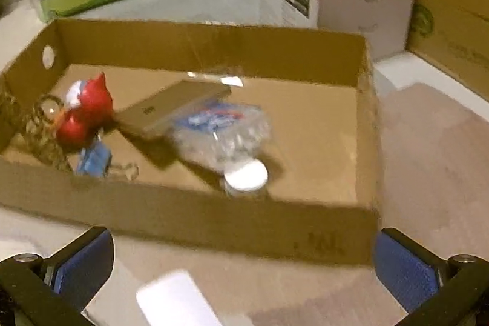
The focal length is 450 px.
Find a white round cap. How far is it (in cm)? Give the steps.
Location: (245, 175)
Edge pixels: (222, 175), (269, 175)
Apparent size = 269 - 222 = 47 px
Real size ≈ 3.3 cm
Depth = focal length × real size / apparent size = 450 × 3.3 / 47 = 31.6 cm
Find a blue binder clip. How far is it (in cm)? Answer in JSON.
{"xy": [97, 160], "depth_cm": 36.8}
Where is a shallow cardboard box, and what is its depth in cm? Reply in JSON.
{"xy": [184, 221], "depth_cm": 29.4}
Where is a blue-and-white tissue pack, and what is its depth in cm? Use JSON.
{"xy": [223, 133], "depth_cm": 32.0}
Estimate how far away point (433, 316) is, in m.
0.069
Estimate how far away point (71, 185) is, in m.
0.291
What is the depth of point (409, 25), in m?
0.492
